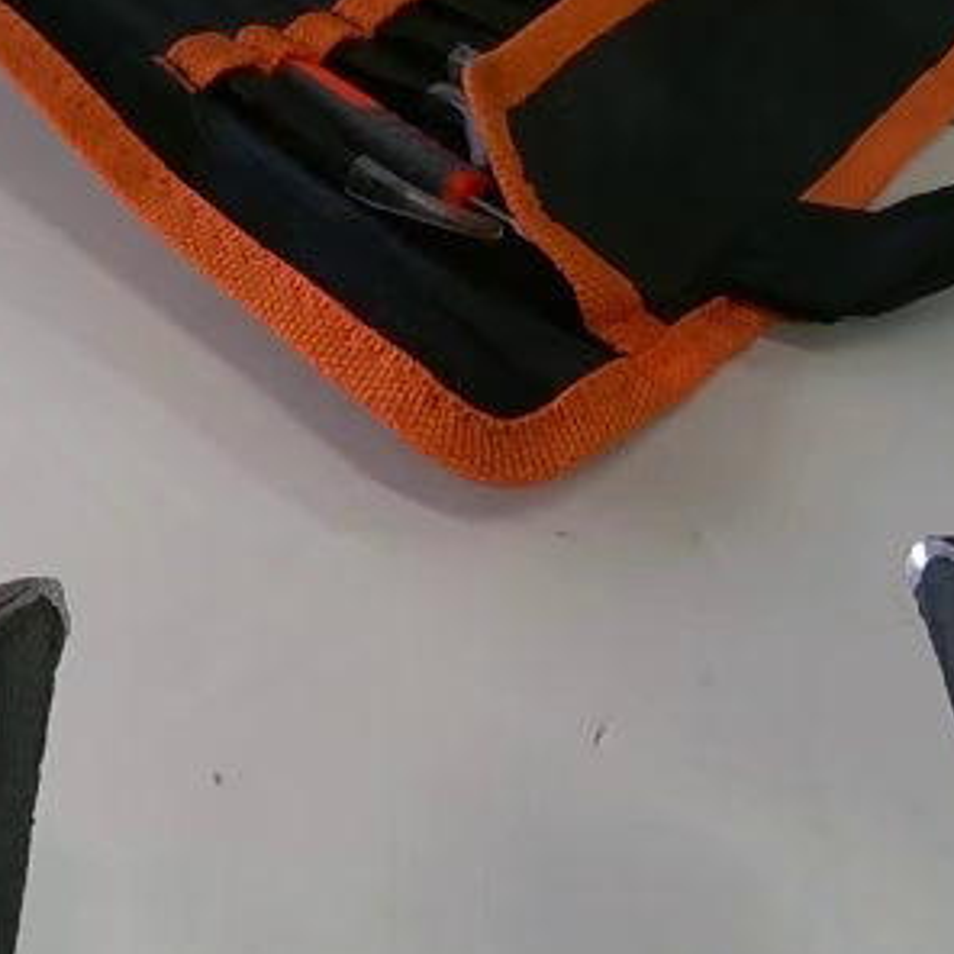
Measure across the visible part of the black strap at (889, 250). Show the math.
Actual span ≈ 1.6 cm
Endpoints: (883, 207), (898, 306)
Apparent span = sqrt((898 - 883)^2 + (306 - 207)^2) = 100 px
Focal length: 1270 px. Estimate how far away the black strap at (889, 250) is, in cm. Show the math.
Distance from the camera = focal length * actual span / apparent span = 1270 * 1.6 / 100 = 20.3 cm
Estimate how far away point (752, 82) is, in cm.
22.5
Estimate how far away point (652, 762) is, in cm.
14.8
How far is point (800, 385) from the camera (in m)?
0.187
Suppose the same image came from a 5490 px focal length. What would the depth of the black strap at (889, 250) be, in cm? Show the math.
Distance from the camera = focal length * actual span / apparent span = 5490 * 1.6 / 100 = 87.8 cm
